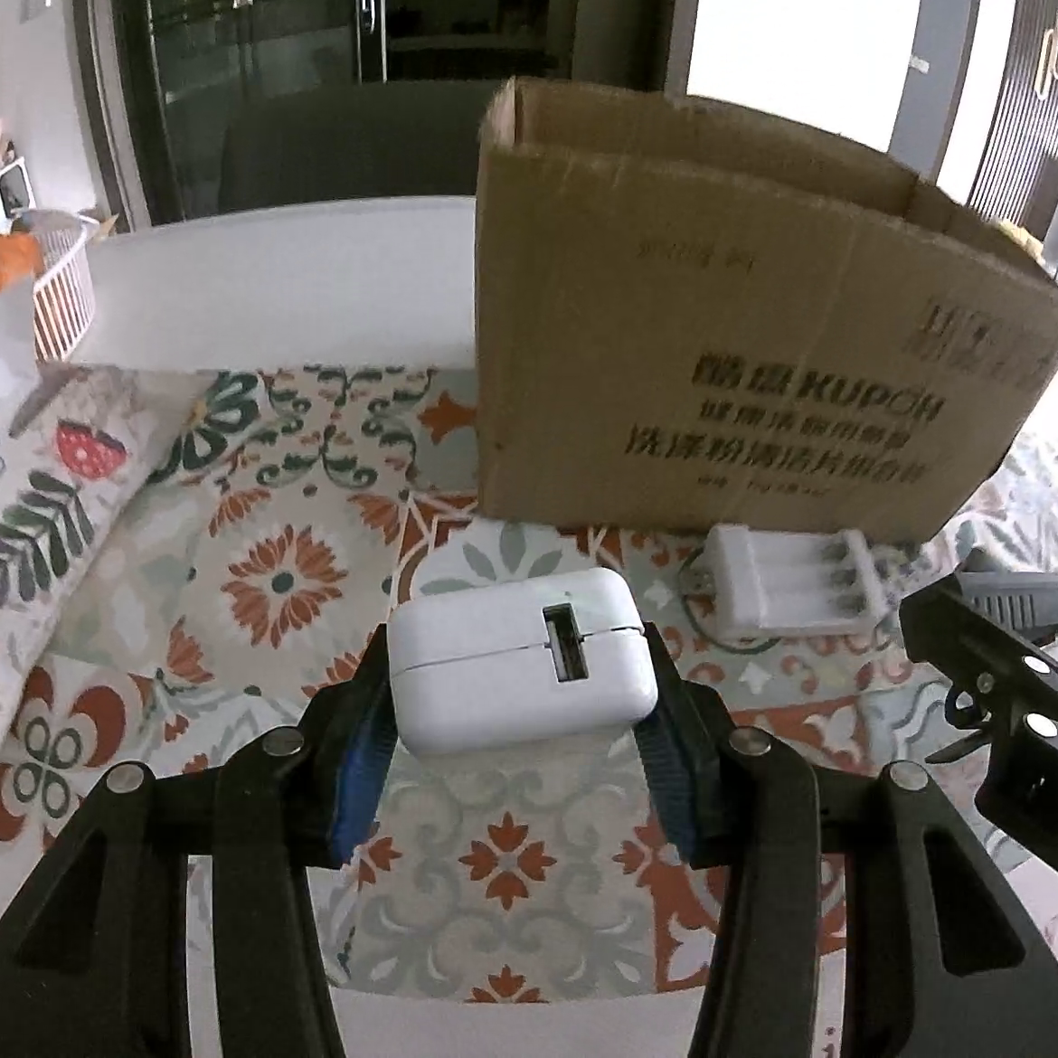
Horizontally in the photo, is the path from the cardboard box located at (x=734, y=316) to the white charger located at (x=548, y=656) to the right or to the left? left
The white charger is staying where it is; to get the cardboard box located at (x=734, y=316) there, must it go farther from the camera or closer to it? closer
Answer down or up: on screen, which way is the white charger from the cardboard box located at (x=734, y=316)? down
